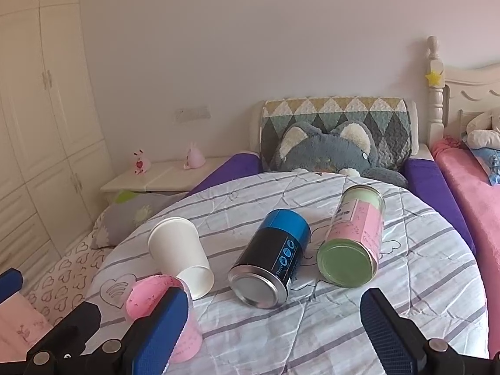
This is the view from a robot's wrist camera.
the blue-and-black can seen at (261,274) real width (centimeters):
5.8
Distance (the white paper cup seen at (174,244), the pink cup seen at (147,292)) (centimeters):
7.9
farthest of the white paper cup seen at (174,244) and the pink cup seen at (147,292):
white paper cup
